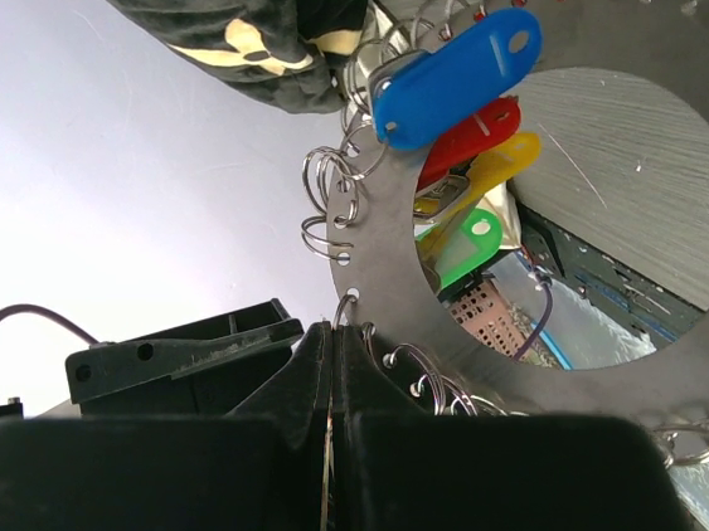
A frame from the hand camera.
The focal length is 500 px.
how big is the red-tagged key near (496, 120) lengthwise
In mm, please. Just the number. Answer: 32
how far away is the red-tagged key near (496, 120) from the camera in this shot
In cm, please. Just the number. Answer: 14.2
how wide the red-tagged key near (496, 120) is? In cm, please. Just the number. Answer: 1.1
